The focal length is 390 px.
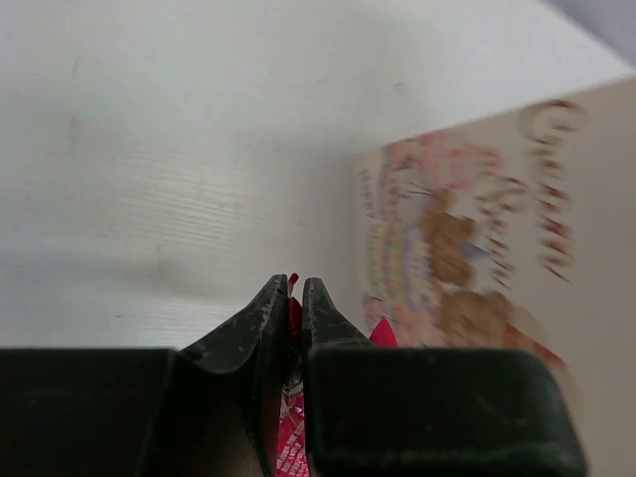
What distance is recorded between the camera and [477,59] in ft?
1.40

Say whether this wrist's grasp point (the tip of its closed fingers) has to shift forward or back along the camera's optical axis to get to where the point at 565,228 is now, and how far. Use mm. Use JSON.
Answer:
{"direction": "forward", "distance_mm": 32}

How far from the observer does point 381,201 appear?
31.3 centimetres

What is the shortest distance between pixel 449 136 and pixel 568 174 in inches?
3.19

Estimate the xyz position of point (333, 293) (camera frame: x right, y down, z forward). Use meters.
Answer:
(0.020, 0.046, 0.347)

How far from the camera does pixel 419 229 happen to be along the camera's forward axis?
273 mm

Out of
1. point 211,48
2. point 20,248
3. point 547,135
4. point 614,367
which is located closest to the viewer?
point 614,367

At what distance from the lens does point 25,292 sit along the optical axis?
0.24 m

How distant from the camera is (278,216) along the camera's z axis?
0.32 metres

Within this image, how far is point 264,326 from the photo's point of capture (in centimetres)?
9.5

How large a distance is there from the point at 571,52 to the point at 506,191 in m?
0.44

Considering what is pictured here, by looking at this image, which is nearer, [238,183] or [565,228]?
[565,228]

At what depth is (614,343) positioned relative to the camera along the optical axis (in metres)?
0.16

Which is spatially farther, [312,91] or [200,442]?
[312,91]

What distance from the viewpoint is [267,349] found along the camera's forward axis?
82 mm

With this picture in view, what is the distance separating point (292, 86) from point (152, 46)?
0.11 m

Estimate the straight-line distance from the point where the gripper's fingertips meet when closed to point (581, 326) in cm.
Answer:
13.2

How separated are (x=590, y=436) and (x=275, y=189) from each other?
25.1 cm

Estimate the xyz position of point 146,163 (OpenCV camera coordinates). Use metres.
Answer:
(-0.116, -0.056, 0.276)

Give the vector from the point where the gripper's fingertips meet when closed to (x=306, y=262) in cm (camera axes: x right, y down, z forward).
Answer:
(0.2, 0.1, 18.7)

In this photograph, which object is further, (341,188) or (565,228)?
(341,188)

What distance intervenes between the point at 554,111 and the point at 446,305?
0.13m

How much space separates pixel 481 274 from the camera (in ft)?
0.74

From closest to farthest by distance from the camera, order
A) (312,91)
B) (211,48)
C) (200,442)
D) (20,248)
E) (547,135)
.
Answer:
(200,442) → (547,135) → (20,248) → (211,48) → (312,91)

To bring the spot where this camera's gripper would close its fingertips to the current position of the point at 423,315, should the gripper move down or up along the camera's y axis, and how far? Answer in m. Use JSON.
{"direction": "down", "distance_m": 0.034}

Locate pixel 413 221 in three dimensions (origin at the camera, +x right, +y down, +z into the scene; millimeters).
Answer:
(73, -15, 278)

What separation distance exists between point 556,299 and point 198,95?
0.27 m
